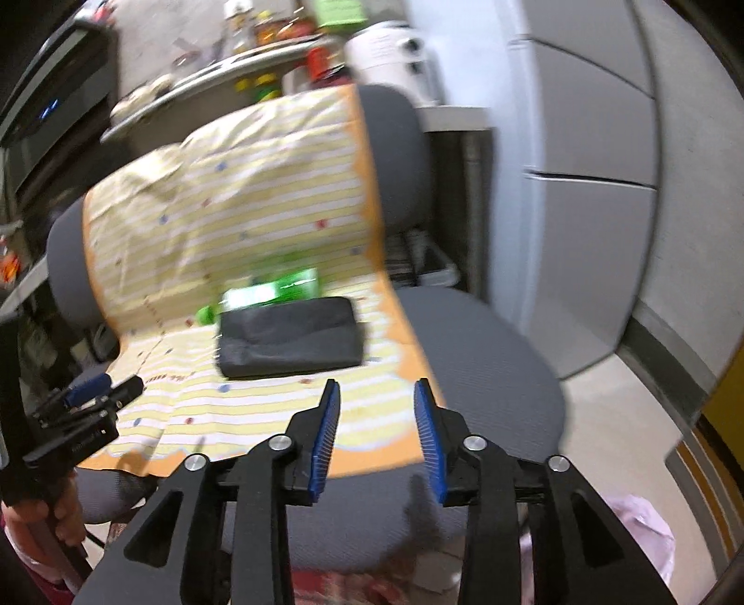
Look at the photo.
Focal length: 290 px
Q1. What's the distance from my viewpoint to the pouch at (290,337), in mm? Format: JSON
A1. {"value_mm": 318}

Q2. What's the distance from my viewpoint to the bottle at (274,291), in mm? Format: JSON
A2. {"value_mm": 398}

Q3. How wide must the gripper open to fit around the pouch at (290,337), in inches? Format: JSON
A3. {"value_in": 3.5}

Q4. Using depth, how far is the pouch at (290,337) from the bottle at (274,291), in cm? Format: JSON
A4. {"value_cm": 11.1}

